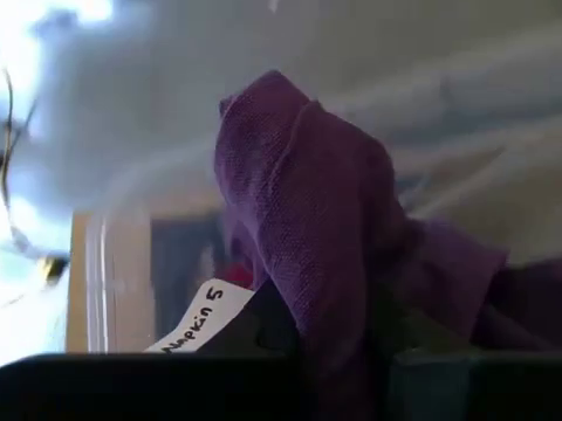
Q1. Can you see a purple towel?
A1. yes

